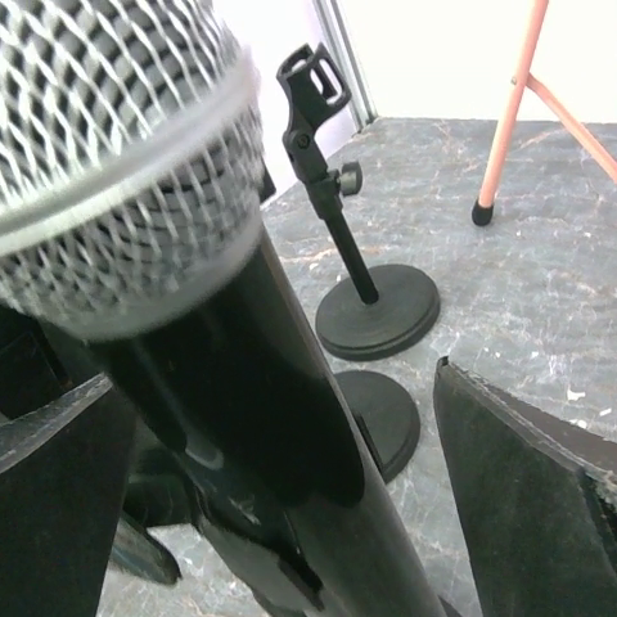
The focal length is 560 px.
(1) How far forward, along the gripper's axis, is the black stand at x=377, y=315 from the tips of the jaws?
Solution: 219 mm
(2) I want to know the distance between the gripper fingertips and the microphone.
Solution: 101 mm
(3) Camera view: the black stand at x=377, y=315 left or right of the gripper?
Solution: right
